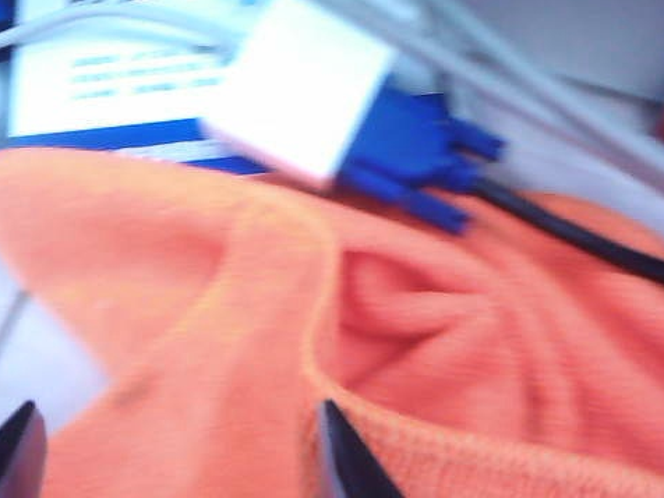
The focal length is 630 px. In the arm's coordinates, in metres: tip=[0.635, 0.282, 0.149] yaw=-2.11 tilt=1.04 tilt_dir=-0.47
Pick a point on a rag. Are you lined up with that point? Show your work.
Rag: pixel (413, 359)
Where the gripper would land, going straight down: (232, 440)
Gap right in the image: about 0.045 m
Gap up in the image: about 0.020 m
Image right, in the arm's axes = (cos(yaw), sin(yaw)) = (cos(-2.11), sin(-2.11)) = (-0.513, -0.858)
Image up, in the arm's axes = (-sin(yaw), cos(yaw)) = (0.858, -0.513)
Move = gap right * image right + gap up * image up = 0.045 * (-0.513, -0.858) + 0.020 * (0.858, -0.513) = (-0.006, -0.049) m
New position = tip + move = (0.635, 0.282) + (-0.006, -0.049) = (0.629, 0.233) m
Length of the move = sqrt((-0.006)^2 + (-0.049)^2) = 0.049 m
Lined up (within 0.02 m)? 0.049 >= 0.02, so no
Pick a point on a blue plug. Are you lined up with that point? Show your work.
Blue plug: pixel (394, 147)
Where the gripper would land, going straight down: (232, 440)
Gap right in the image: about 0.043 m
Gap up in the image: about 0.071 m
Image right, in the arm's axes = (cos(yaw), sin(yaw)) = (cos(-2.11), sin(-2.11)) = (-0.513, -0.858)
Image up, in the arm's axes = (-sin(yaw), cos(yaw)) = (0.858, -0.513)
Move = gap right * image right + gap up * image up = 0.043 * (-0.513, -0.858) + 0.071 * (0.858, -0.513) = (0.039, -0.073) m
New position = tip + move = (0.635, 0.282) + (0.039, -0.073) = (0.674, 0.209) m
Length of the move = sqrt(0.039^2 + (-0.073)^2) = 0.083 m
Lined up (within 0.02 m)? 0.083 >= 0.02, so no
